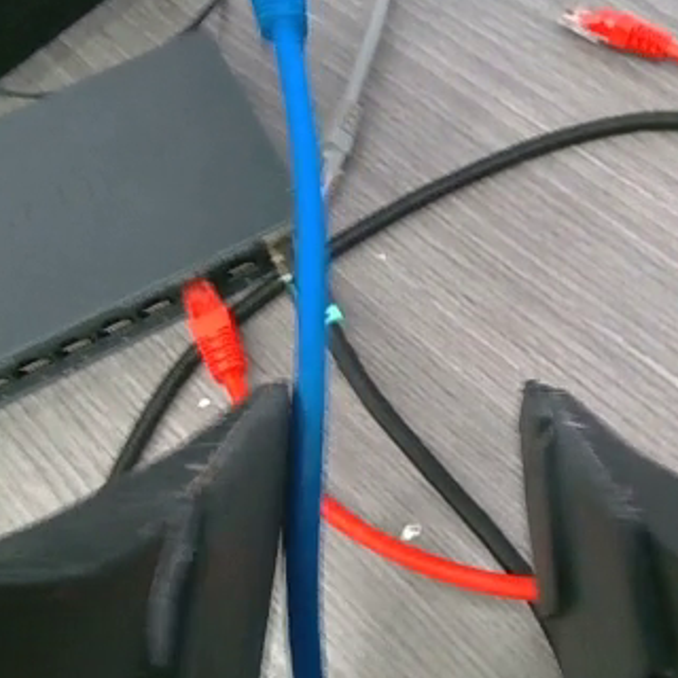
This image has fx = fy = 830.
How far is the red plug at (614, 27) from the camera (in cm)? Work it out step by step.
Actual size ≈ 4.3 cm
Edge pixels: (567, 12), (671, 47)
Apparent size = √((671 - 567)² + (47 - 12)²) = 110 px
Depth = focal length · actual size / apparent size = 830 · 4.3 / 110 = 32.4 cm
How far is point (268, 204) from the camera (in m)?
0.27
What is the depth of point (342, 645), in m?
0.23
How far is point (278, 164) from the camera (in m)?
0.28
